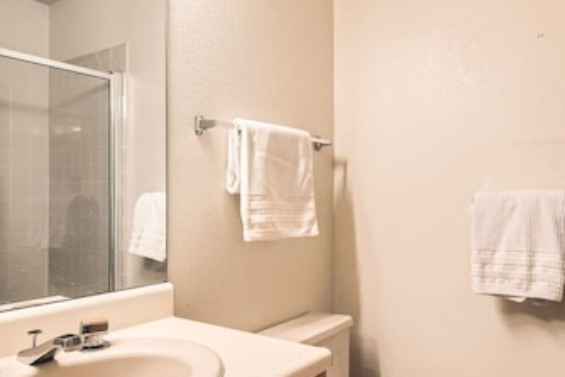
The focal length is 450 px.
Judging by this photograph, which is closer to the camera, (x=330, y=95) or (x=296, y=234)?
(x=296, y=234)

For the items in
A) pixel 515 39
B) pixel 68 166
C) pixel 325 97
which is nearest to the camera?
pixel 68 166

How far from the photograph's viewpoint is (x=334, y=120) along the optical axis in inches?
70.9

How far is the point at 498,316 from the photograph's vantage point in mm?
1364

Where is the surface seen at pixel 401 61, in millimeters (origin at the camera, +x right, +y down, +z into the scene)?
(442, -462, 1597)

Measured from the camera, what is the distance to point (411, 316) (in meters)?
1.57

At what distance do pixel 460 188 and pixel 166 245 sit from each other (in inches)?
36.6

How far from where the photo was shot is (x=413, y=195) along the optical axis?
1565mm

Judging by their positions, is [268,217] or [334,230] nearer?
[268,217]

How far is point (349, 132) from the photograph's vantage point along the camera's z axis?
1.75m

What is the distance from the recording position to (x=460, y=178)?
1.45m

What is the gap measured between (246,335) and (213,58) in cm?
80

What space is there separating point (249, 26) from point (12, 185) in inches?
31.7

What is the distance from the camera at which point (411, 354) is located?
156 centimetres

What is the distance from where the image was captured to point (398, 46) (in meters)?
1.61

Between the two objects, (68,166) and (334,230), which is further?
(334,230)

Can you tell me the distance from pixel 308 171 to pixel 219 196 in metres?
0.32

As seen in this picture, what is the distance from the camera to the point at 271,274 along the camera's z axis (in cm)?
154

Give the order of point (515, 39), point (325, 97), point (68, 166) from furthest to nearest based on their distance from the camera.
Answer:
1. point (325, 97)
2. point (515, 39)
3. point (68, 166)

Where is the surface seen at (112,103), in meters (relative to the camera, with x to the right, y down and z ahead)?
(-0.40, -0.21, 1.20)

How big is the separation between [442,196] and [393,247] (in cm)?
27

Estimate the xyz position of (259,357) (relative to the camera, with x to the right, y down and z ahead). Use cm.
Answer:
(-3, 31, 86)

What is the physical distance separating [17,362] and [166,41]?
803mm
